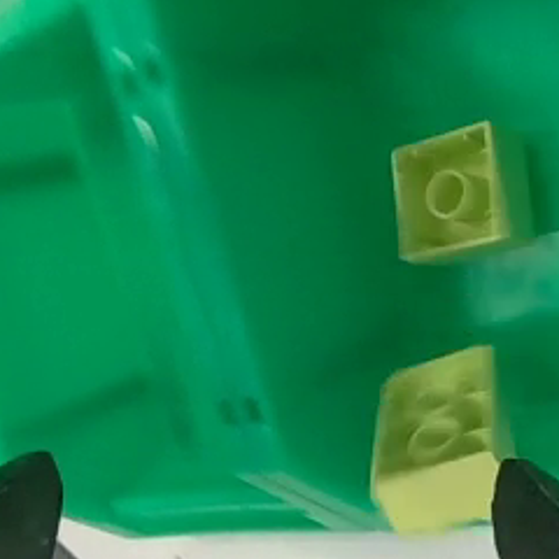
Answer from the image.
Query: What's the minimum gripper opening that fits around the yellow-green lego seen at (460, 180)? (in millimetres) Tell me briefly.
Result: 36 mm, roughly.
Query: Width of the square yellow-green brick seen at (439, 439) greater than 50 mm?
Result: No
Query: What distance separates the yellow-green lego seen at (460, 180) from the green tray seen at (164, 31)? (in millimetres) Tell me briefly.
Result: Around 86 mm, point to point.
